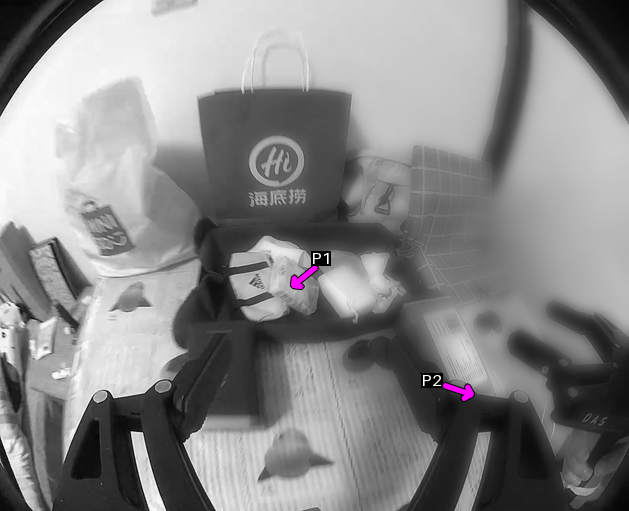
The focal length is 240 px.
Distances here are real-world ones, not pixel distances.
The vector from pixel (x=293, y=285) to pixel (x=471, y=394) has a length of 260 millimeters.
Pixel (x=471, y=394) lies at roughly 62 millimeters from the camera.
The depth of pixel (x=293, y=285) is 309 millimeters.
